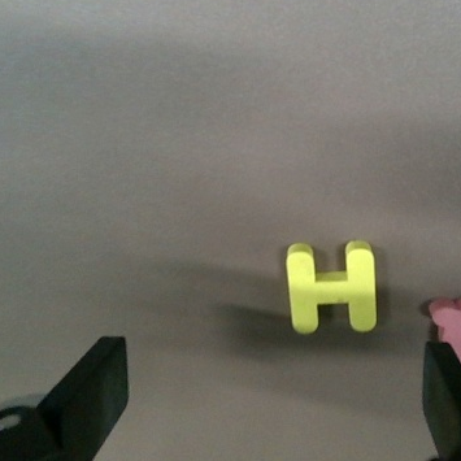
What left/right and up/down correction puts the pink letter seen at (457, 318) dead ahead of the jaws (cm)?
Right: 6.2 centimeters, up: 1.2 centimeters
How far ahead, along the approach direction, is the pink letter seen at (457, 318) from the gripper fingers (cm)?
1.1 centimeters
